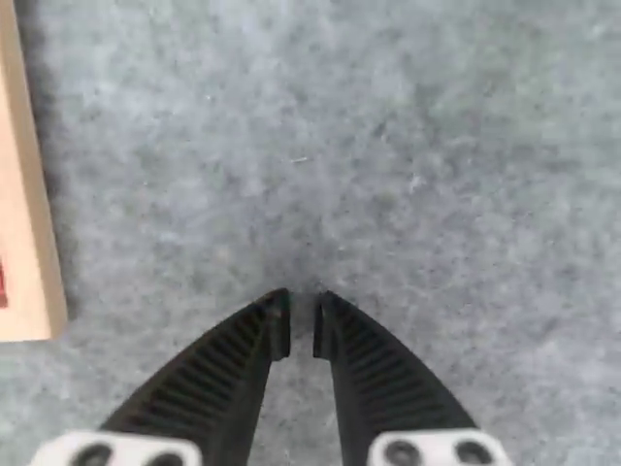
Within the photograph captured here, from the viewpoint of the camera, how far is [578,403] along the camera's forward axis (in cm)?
13.4

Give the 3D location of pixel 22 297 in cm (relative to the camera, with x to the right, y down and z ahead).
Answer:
(-7.3, 1.8, 11.4)

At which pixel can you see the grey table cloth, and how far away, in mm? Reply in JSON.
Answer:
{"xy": [388, 126], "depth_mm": 113}

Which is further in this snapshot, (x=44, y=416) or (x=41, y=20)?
(x=44, y=416)

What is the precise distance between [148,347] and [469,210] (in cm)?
9.7

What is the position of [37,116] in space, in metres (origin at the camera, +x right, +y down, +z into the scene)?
(-0.068, -0.028, 0.112)

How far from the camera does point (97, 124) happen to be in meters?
0.112

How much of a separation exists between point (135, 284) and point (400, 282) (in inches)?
2.90

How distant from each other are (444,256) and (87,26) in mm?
109

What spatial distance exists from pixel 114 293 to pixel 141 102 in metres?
0.052

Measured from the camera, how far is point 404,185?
117 millimetres

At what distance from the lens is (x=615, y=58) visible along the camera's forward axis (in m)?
0.111

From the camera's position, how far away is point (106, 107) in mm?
111

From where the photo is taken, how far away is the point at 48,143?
11.3 cm

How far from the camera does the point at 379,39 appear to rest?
0.108m

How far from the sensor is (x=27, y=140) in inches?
4.29

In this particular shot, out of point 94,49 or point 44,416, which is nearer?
point 94,49
